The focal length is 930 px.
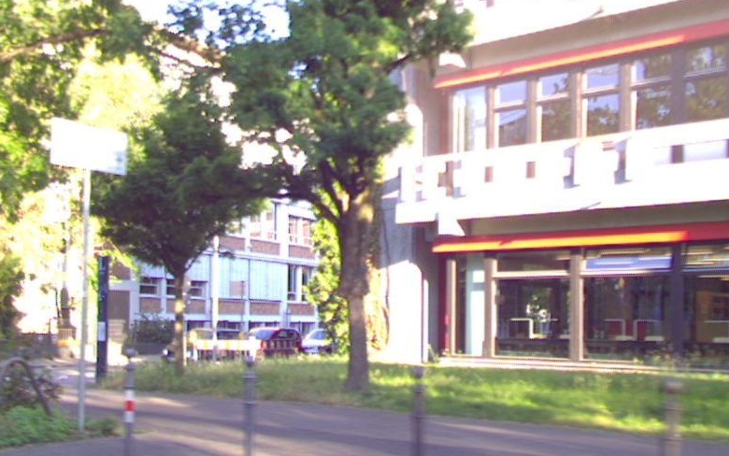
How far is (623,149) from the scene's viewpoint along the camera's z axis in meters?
20.8

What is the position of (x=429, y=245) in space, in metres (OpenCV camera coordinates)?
(1.78, 0.48, 26.13)

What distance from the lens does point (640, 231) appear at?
69.6 ft

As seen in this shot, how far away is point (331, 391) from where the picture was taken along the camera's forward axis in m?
15.0

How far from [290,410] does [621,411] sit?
4846 millimetres

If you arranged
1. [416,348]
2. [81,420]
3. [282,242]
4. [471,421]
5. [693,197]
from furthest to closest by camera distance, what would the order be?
[282,242] → [416,348] → [693,197] → [471,421] → [81,420]

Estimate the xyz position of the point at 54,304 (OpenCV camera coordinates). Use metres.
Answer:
(-14.30, 3.41, 42.21)

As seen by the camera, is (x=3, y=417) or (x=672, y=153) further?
(x=672, y=153)

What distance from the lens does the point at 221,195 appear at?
52.5 feet

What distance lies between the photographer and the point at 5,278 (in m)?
32.4

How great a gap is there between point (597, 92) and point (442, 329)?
7.89 m

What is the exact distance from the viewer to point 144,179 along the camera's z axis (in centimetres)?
1749

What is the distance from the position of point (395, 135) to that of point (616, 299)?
19698 millimetres

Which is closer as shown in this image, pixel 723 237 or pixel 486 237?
pixel 723 237

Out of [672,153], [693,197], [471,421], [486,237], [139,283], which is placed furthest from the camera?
[139,283]

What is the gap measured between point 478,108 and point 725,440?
605 inches

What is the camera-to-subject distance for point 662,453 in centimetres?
968

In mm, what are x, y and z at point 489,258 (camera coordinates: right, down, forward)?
(3155, 775, 24017)

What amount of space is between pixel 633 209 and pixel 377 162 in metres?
9.69

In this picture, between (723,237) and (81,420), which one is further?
(723,237)

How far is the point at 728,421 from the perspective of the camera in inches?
469

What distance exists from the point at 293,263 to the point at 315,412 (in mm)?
50696

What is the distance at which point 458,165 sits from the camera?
77.1 feet
